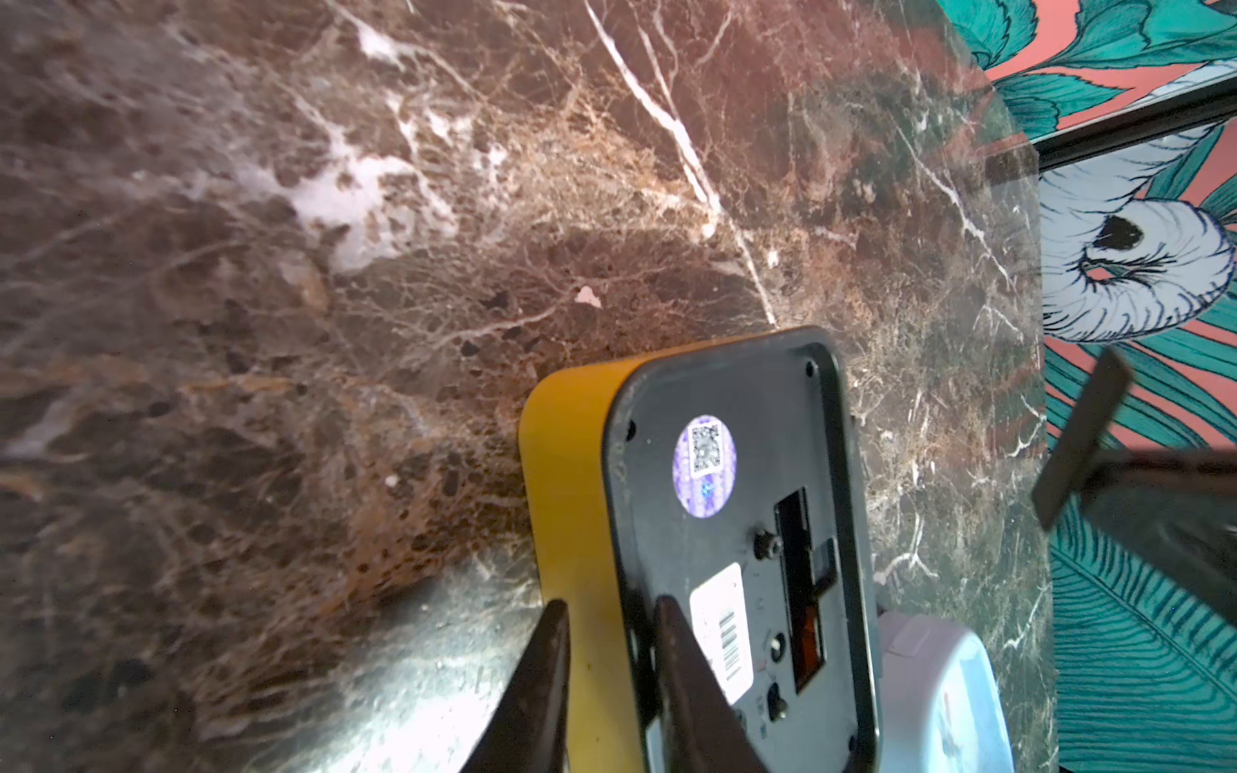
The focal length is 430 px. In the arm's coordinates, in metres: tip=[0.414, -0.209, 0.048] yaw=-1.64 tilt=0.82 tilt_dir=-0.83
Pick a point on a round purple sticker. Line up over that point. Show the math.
Round purple sticker: pixel (706, 460)
Going straight down, the gripper lands at: (608, 620)
Offset right in the picture ≈ 0.027 m
Offset up in the picture ≈ 0.031 m
Picture right, in the arm's axes = (cos(yaw), sin(yaw)) = (cos(-1.64), sin(-1.64)) = (-0.069, -0.998)
Picture up, in the arm's axes = (-sin(yaw), cos(yaw)) = (0.998, -0.069)
Move = offset right × picture right + offset up × picture up = 0.027 × (-0.069, -0.998) + 0.031 × (0.998, -0.069) = (0.029, -0.029) m
New position = tip + move = (0.414, -0.209) + (0.029, -0.029) = (0.443, -0.238) m
Distance to move = √(0.029² + (-0.029)²) = 0.041 m
Lined up before moving (within 0.02 m)? 0.041 ≥ 0.02, so no
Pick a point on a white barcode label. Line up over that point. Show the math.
White barcode label: pixel (719, 607)
Going straight down, the gripper lands at: (608, 620)
Offset right in the picture ≈ 0.031 m
Offset up in the picture ≈ -0.004 m
Picture right, in the arm's axes = (cos(yaw), sin(yaw)) = (cos(-1.64), sin(-1.64)) = (-0.069, -0.998)
Picture up, in the arm's axes = (-sin(yaw), cos(yaw)) = (0.998, -0.069)
Move = offset right × picture right + offset up × picture up = 0.031 × (-0.069, -0.998) + (-0.004) × (0.998, -0.069) = (-0.006, -0.031) m
New position = tip + move = (0.414, -0.209) + (-0.006, -0.031) = (0.408, -0.240) m
Distance to move = √((-0.006)² + (-0.031)²) = 0.032 m
Lined up before moving (within 0.02 m)? 0.032 ≥ 0.02, so no
